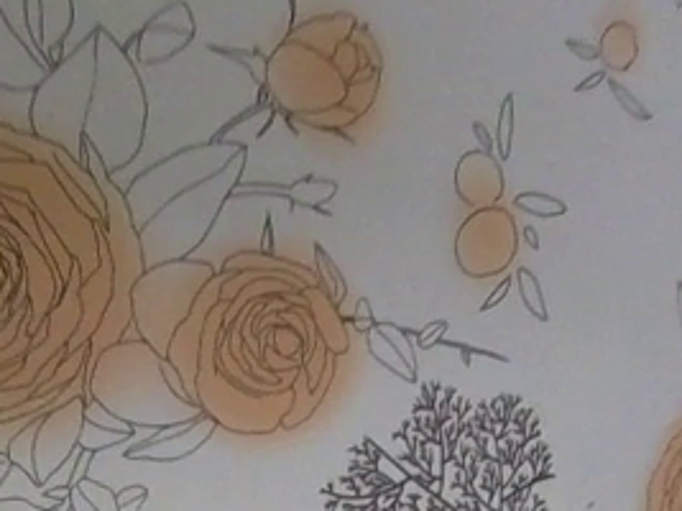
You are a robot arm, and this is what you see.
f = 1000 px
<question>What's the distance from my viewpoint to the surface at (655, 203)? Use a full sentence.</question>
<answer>From the lens, the surface at (655, 203) is about 18.5 cm away.</answer>
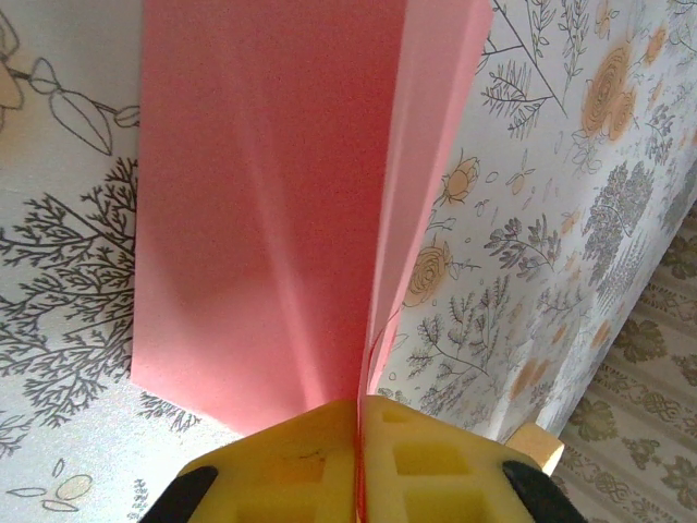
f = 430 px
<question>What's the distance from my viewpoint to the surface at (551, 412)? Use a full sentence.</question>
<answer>From the lens, the surface at (551, 412) is about 50.1 cm away.</answer>
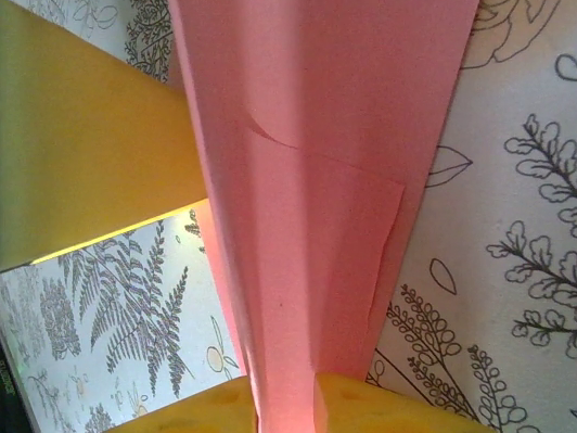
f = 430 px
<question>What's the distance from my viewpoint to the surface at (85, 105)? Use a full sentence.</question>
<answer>From the lens, the surface at (85, 105) is about 6.2 cm away.</answer>
